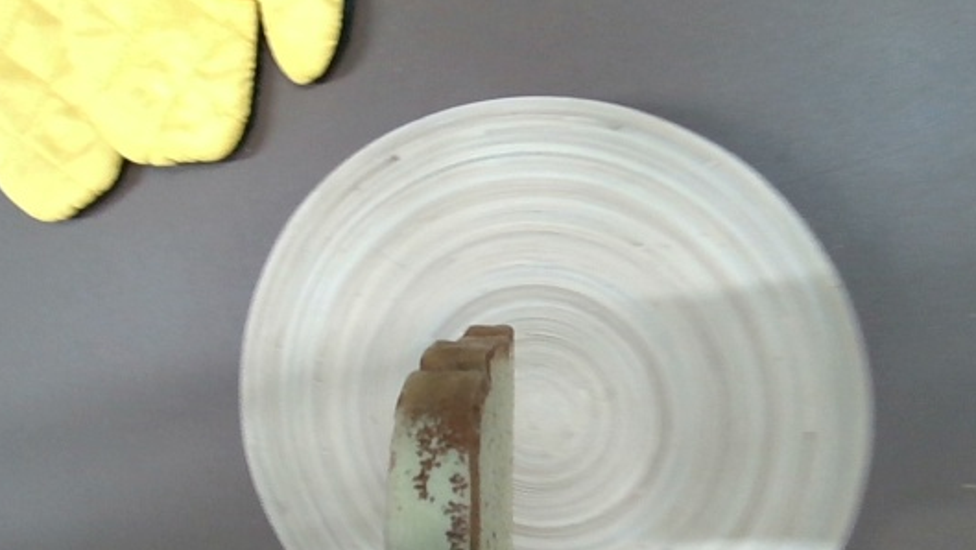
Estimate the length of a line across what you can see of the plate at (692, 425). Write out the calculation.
Actual size ≈ 29.7 cm
Edges: (255, 293), (858, 496)
Size in the image = √((858 − 255)² + (496 − 293)²) = 636 px
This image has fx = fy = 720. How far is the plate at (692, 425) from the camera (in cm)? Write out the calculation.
Distance from the camera = focal length × actual size / size in the image = 720 × 29.7 / 636 = 33.6 cm
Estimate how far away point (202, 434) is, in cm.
43.9
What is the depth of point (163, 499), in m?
0.46
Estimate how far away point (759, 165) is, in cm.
33.0
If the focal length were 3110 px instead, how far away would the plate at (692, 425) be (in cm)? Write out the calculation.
Distance from the camera = focal length × actual size / size in the image = 3110 × 29.7 / 636 = 145.2 cm
